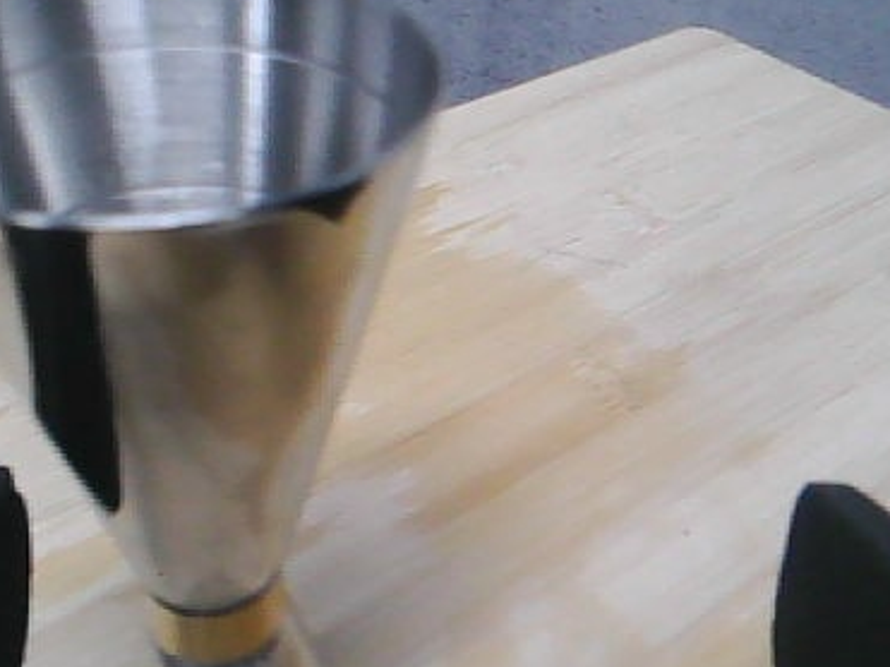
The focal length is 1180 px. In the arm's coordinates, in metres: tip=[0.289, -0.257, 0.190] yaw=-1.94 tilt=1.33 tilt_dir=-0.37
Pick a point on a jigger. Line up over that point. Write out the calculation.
Jigger: pixel (149, 154)
Going straight down, the gripper lands at: (410, 556)
Error right in the picture ~ -0.026 m
Error up in the picture ~ 0.022 m
Picture right, in the arm's axes = (cos(yaw), sin(yaw)) = (cos(-1.94), sin(-1.94)) = (-0.361, -0.933)
Picture up, in the arm's axes = (-sin(yaw), cos(yaw)) = (0.933, -0.361)
Move = error right * picture right + error up * picture up = -0.026 * (-0.361, -0.933) + 0.022 * (0.933, -0.361) = (0.030, 0.016) m
New position = tip + move = (0.289, -0.257) + (0.030, 0.016) = (0.319, -0.241) m
Distance to move = sqrt(0.030**2 + 0.016**2) = 0.034 m
Lined up already (within 0.02 m)? 0.034 >= 0.02, so no
